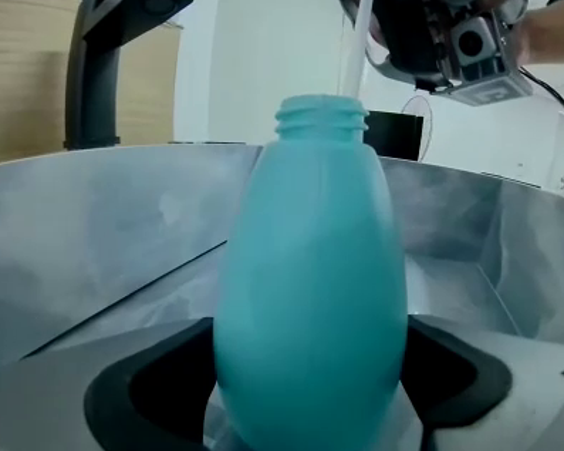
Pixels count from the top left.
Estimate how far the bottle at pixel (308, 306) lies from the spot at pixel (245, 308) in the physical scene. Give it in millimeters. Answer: 23 mm
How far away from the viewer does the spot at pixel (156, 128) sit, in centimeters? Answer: 30 cm
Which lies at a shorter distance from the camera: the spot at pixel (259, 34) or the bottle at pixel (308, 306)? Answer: The bottle at pixel (308, 306)
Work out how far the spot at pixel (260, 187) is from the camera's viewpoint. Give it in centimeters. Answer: 8 cm
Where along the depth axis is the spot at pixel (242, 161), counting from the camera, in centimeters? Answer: 29 cm
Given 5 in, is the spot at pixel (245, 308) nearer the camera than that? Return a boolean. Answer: True
